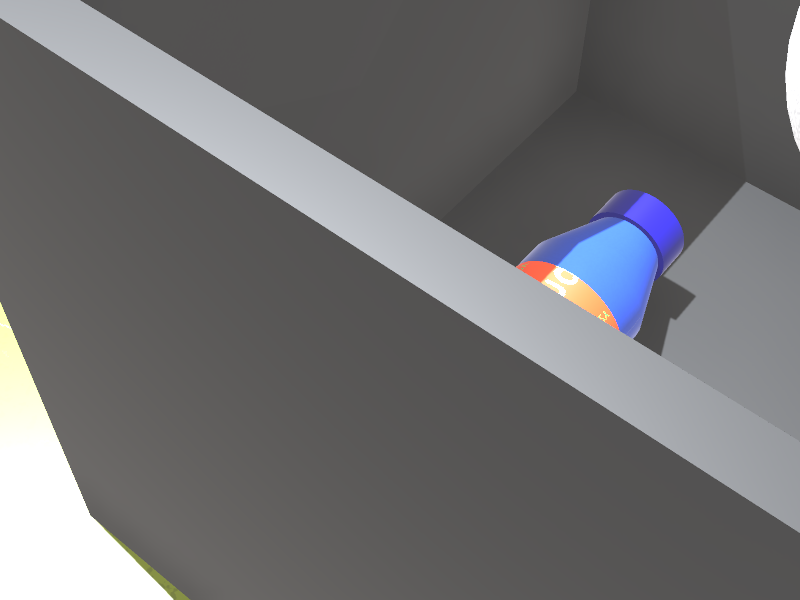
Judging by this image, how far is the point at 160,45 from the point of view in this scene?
0.920 ft

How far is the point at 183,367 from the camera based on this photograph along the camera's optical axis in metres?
0.24

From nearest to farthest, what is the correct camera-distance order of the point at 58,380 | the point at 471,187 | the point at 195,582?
the point at 58,380
the point at 195,582
the point at 471,187

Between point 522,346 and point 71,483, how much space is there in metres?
0.27

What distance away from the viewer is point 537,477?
6.92 inches

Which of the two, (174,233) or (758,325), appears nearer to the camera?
(174,233)

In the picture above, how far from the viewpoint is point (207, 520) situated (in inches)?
11.92

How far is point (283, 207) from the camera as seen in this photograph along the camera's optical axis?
0.17 metres

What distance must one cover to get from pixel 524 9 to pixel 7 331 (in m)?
0.21

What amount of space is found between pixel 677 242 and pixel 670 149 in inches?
2.94

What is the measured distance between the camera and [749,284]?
0.44 meters

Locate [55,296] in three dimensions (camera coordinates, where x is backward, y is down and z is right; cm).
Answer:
(-26.8, -0.1, -7.4)

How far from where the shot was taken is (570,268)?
38.7cm

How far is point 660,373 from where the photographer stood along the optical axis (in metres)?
0.15

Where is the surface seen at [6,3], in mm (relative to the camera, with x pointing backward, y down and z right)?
(-198, -47, -62)

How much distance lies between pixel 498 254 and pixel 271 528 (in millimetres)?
196

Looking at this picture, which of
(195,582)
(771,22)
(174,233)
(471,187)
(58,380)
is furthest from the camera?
(471,187)

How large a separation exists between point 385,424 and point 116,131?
6.2 centimetres

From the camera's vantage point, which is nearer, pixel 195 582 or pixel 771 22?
pixel 195 582

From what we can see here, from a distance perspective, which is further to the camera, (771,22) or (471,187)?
(471,187)

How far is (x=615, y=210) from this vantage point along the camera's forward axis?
413mm

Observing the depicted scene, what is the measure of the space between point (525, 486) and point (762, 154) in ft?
1.01

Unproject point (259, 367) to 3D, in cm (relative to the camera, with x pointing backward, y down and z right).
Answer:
(-21.8, 1.2, -2.4)
